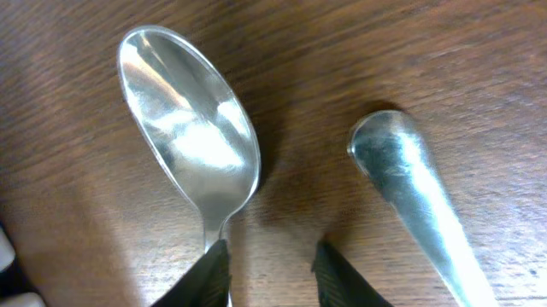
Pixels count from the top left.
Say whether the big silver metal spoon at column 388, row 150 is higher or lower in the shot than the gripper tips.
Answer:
higher
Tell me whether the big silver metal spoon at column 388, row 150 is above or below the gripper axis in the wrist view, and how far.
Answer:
3.8 cm up
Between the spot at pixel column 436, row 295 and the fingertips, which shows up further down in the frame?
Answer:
the spot at pixel column 436, row 295
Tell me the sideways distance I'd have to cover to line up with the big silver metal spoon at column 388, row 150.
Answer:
3.4 cm to the right
